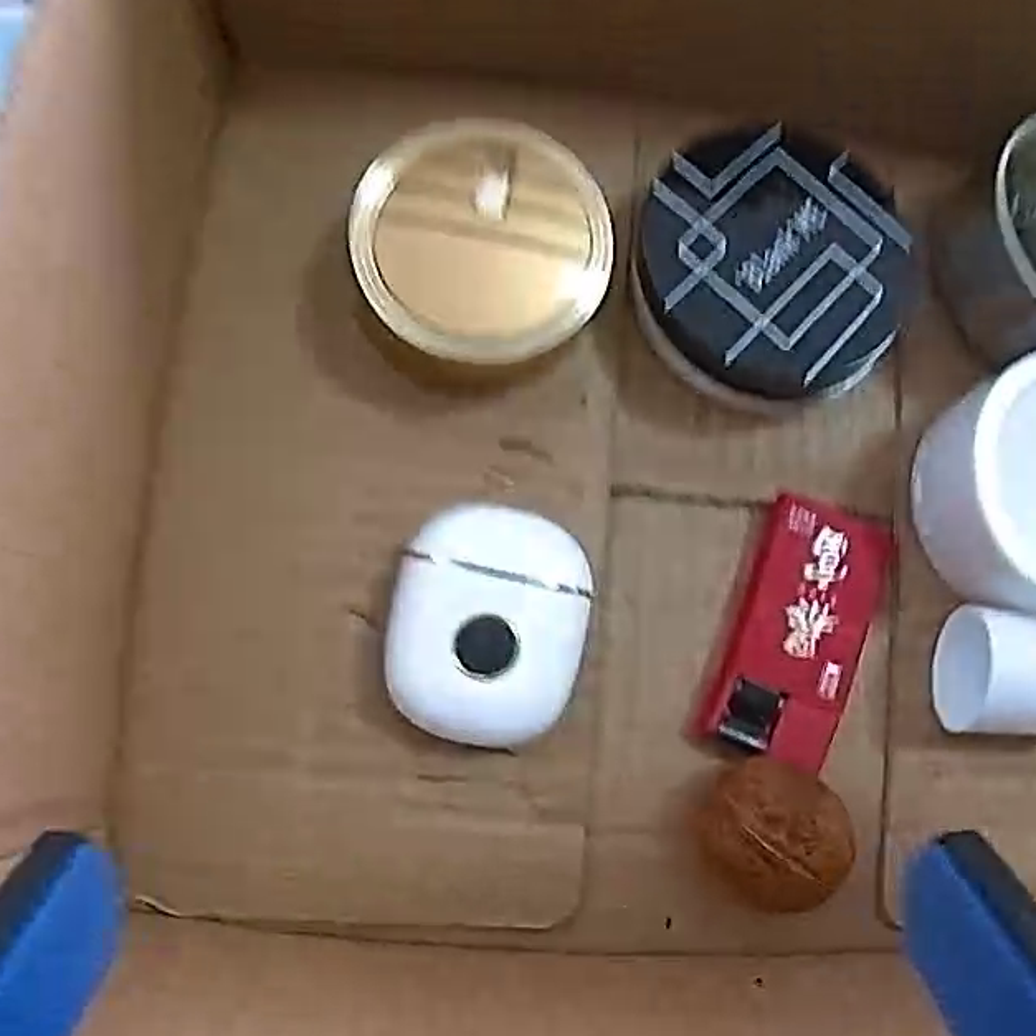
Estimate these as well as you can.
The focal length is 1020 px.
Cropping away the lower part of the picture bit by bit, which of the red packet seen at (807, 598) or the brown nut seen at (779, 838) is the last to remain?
the red packet

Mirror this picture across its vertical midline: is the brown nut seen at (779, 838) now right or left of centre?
left

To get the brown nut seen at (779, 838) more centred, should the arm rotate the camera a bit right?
yes

